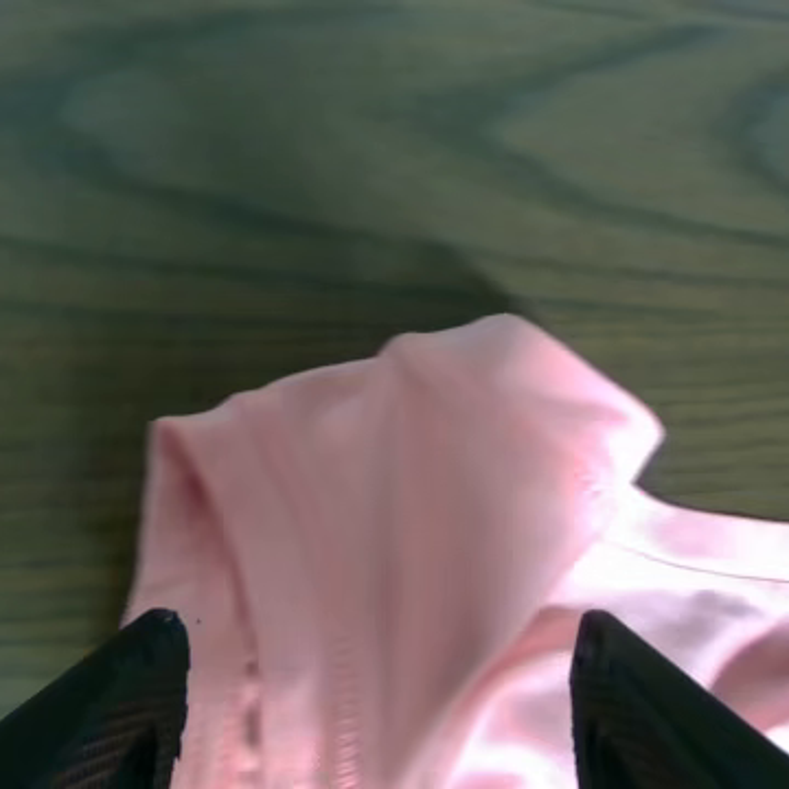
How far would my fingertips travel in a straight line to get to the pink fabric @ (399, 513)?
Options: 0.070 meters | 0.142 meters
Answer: 0.070 meters
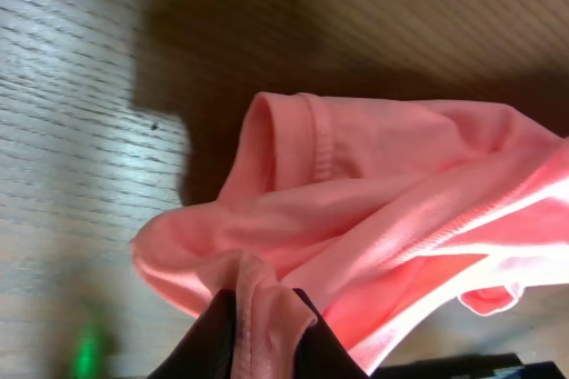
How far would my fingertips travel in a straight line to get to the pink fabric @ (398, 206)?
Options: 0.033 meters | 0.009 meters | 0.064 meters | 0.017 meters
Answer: 0.064 meters
